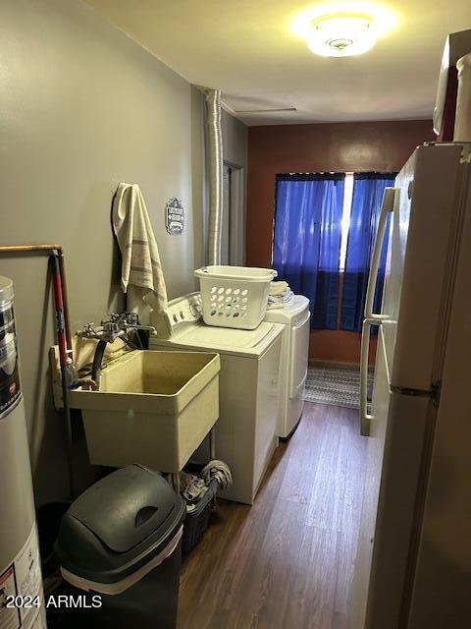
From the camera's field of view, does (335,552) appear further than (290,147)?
No

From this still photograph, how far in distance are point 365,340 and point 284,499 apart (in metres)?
1.41

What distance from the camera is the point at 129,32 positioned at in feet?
6.64

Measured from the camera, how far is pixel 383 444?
95 centimetres

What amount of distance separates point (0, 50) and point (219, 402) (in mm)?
1743

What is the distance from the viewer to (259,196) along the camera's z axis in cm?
433

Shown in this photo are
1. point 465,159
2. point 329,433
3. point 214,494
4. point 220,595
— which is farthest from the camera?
point 329,433

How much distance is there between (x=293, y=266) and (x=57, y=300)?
9.82 ft

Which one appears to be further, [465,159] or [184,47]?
[184,47]

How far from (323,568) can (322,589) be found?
0.11 meters

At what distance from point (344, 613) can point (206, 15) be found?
2555 millimetres

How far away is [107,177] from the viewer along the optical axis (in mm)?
1994

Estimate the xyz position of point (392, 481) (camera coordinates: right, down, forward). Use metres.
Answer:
(0.32, 0.34, 0.87)

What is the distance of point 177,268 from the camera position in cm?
283

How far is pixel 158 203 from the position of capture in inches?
98.4

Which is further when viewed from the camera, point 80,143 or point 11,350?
point 80,143

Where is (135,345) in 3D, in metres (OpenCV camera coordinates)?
(-0.55, 0.17, 2.32)

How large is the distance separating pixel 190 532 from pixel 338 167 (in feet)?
11.2

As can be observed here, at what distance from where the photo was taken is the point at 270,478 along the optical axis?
8.59 feet

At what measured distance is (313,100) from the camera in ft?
10.4

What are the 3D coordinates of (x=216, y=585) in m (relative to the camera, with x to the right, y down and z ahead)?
(-0.08, 1.18, 1.84)

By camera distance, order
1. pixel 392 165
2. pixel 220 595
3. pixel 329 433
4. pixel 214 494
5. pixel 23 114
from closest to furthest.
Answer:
pixel 23 114, pixel 220 595, pixel 214 494, pixel 329 433, pixel 392 165

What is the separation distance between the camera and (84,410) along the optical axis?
1.75 meters
